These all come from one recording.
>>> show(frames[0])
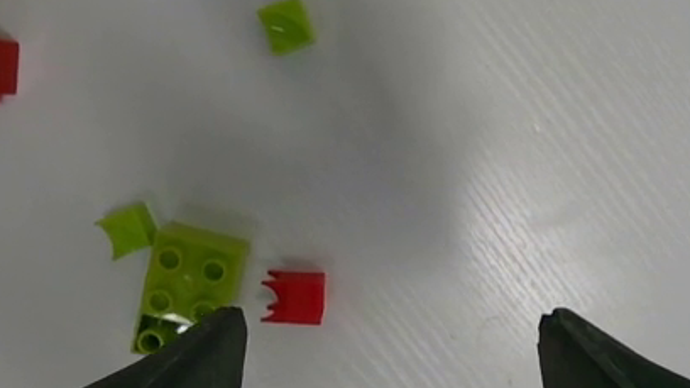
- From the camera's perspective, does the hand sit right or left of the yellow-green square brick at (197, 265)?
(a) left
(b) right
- b
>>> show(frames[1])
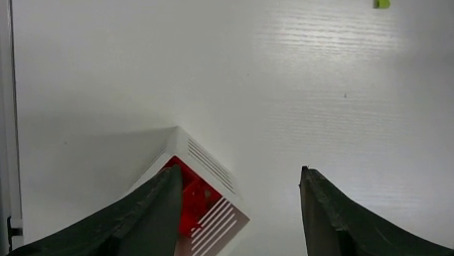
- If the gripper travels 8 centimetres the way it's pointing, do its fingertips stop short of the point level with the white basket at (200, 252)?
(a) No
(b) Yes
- a
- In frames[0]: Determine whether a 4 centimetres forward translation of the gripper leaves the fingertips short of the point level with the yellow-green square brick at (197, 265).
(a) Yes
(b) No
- a
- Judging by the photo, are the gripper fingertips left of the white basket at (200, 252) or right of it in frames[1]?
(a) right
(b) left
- a
